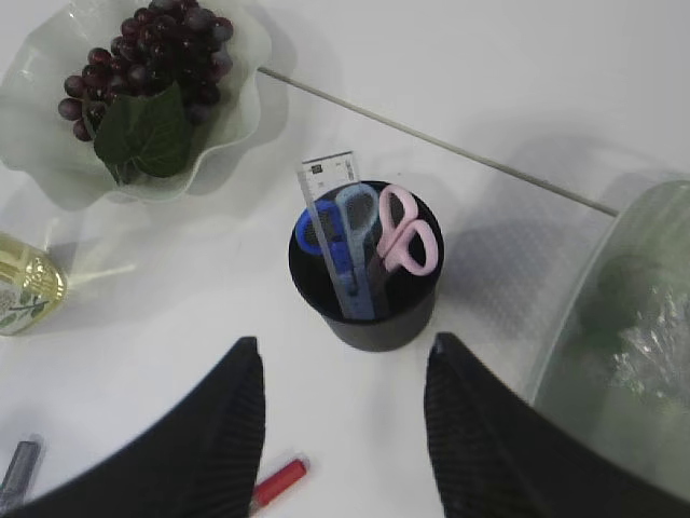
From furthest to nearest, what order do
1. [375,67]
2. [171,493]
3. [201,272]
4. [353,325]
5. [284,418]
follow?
[375,67] → [201,272] → [284,418] → [353,325] → [171,493]

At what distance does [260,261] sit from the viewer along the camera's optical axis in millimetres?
396

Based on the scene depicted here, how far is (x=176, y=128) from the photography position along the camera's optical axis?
1.287 ft

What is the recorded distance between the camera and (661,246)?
334 mm

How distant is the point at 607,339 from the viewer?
0.34m

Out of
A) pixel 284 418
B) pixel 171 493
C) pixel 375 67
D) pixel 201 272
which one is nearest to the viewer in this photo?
pixel 171 493

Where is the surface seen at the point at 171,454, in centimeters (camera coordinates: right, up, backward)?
(-2.4, -3.0, -7.4)

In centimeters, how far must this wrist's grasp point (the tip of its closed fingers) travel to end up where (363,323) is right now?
14.6

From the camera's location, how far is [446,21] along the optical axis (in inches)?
17.74

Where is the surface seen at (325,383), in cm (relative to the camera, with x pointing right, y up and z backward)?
(-1.5, -9.8, -35.7)

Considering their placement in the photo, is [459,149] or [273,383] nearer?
[273,383]

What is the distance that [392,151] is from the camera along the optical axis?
413 millimetres

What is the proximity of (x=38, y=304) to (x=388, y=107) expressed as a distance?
0.995 ft

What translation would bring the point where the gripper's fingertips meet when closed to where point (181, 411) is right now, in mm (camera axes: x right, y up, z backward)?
(-26, -3, 35)

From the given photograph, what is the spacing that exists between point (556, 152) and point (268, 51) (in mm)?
229

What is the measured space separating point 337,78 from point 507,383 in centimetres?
27.5

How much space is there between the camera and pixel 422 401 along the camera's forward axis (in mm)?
345

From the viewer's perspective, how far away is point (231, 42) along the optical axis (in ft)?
1.38

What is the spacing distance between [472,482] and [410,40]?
0.42 m

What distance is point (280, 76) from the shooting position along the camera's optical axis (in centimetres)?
45.8

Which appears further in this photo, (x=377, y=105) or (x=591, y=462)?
(x=377, y=105)

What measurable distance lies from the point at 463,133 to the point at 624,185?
120 mm

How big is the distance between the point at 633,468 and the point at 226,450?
0.31 metres

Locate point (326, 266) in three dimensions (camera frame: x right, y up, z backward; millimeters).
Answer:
(-12, -16, -303)

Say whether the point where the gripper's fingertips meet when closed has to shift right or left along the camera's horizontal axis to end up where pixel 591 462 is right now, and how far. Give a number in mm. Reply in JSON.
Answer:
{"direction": "right", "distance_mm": 34}

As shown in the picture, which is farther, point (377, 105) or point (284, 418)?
point (377, 105)

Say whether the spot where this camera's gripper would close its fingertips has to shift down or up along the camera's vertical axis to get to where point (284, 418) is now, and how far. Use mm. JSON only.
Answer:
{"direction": "down", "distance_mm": 94}
